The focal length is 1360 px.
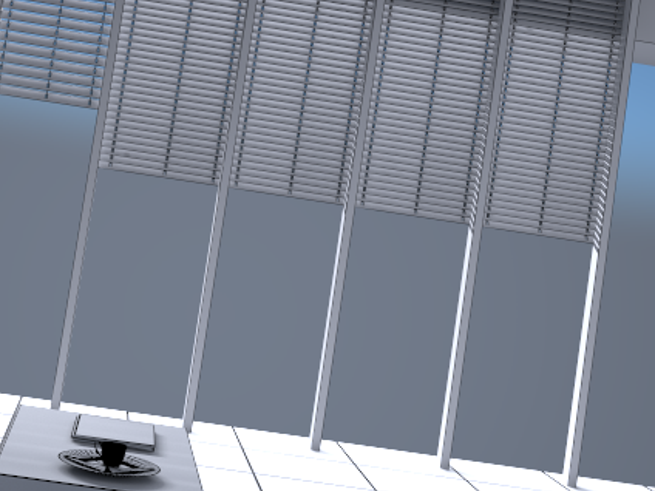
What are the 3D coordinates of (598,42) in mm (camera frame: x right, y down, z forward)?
(1548, -1168, 7874)

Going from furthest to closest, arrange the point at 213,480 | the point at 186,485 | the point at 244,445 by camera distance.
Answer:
the point at 244,445 > the point at 213,480 > the point at 186,485

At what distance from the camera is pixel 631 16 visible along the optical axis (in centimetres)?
776

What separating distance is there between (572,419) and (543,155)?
58.1 inches

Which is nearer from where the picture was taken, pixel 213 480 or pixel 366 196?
pixel 213 480

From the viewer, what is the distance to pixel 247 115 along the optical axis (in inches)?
299

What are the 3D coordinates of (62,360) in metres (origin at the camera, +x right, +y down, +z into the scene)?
(-1.43, 0.62, 7.38)

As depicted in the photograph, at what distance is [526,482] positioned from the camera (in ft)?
25.4

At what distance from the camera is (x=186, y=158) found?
24.7 feet

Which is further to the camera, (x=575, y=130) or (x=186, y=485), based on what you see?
(x=575, y=130)

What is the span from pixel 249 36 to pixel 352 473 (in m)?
2.38

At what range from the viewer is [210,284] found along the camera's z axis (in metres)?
7.48

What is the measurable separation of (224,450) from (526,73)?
2702 mm

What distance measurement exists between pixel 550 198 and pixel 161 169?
2.21 m

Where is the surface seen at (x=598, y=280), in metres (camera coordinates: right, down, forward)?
(1.50, 0.18, 7.81)

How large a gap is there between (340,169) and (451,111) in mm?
711

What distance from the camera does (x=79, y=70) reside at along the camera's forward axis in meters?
7.43

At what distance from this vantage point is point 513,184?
784 cm

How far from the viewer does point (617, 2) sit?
7886 mm

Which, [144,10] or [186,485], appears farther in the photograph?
[144,10]

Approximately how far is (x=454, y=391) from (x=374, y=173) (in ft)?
4.17

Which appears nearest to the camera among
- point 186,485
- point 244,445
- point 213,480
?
point 186,485

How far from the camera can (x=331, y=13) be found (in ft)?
25.0
